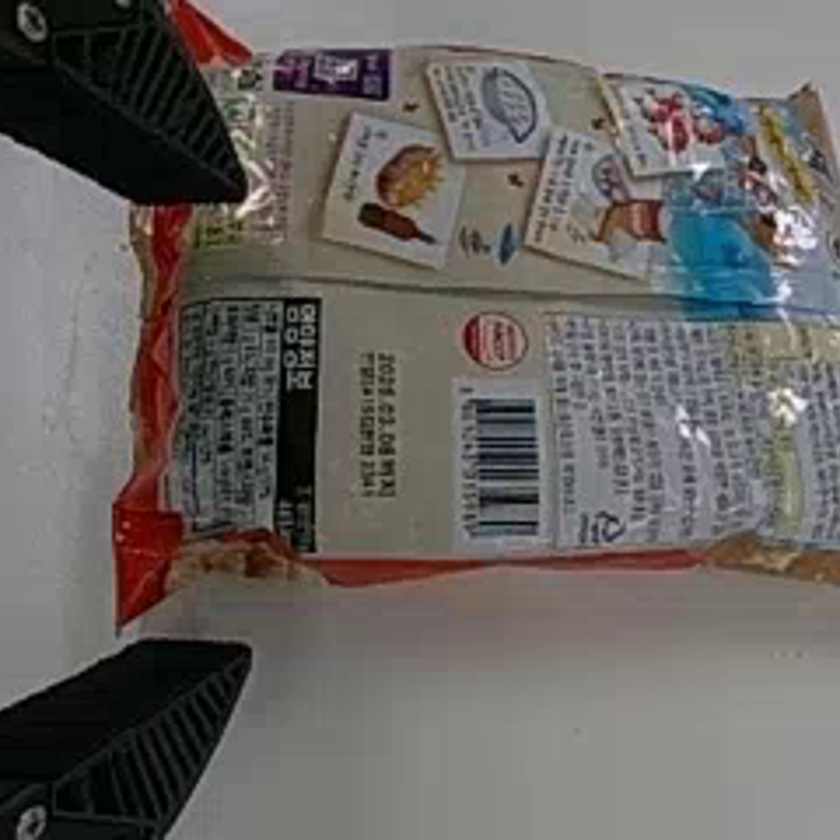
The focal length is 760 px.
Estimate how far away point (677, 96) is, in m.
0.227
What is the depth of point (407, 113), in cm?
20.0
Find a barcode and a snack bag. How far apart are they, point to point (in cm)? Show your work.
Barcode: at (498, 414), depth ≈ 17.6 cm
Snack bag: at (519, 351), depth ≈ 18.3 cm
Gap in the image plane ≈ 1.6 cm
Depth gap = 18.3 − 17.6 = 0.7 cm
Total distance = √(gap in the image plane² + depth gap²) = √(1.6² + 0.7²) = 1.7 cm
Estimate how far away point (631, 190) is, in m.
0.208
